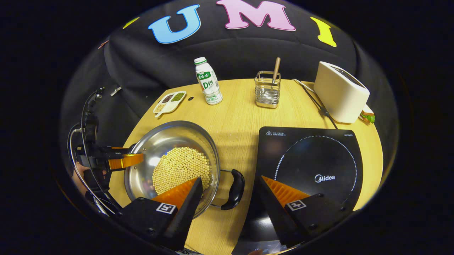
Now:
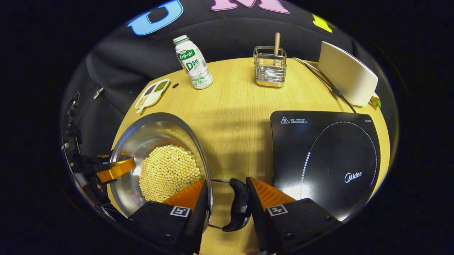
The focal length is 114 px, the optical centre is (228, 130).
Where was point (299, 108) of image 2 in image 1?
[286, 125]
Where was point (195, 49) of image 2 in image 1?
[211, 71]
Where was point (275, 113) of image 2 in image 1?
[263, 128]
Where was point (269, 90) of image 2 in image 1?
[265, 110]
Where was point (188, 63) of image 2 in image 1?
[204, 83]
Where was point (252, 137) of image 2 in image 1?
[247, 146]
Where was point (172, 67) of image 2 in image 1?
[188, 80]
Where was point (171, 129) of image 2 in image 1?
[190, 133]
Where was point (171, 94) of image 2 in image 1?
[187, 106]
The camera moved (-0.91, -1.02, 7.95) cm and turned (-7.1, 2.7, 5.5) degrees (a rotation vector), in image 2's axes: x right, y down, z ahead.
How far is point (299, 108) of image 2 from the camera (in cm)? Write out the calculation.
Same point in image 1: (286, 125)
Lens distortion: too large to triangulate
Depth by eye ~ 21.0 cm
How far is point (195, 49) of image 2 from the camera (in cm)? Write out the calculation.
Same point in image 1: (211, 71)
Lens distortion: too large to triangulate
Depth by eye ~ 21.4 cm
